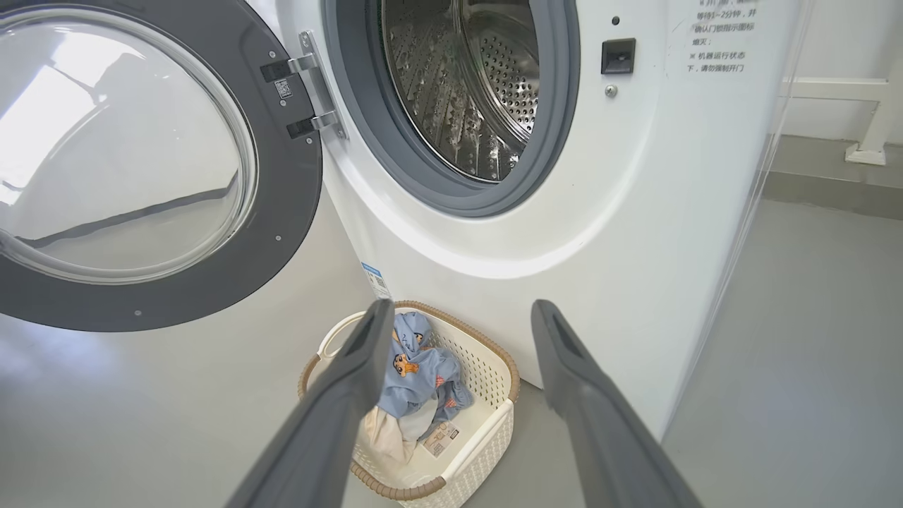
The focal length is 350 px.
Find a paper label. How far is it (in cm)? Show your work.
Location: (446, 432)
Edge pixels: (429, 452), (453, 425)
Apparent span = √((453 - 429)² + (452 - 425)²) = 36 px
True span ≈ 4.8 cm
Depth = focal length · true span / apparent span = 350 · 4.8 / 36 = 46.7 cm
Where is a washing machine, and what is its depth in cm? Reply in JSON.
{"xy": [475, 209], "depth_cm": 40.5}
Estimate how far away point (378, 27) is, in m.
0.427
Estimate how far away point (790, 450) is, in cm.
39.3
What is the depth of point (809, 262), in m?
0.612
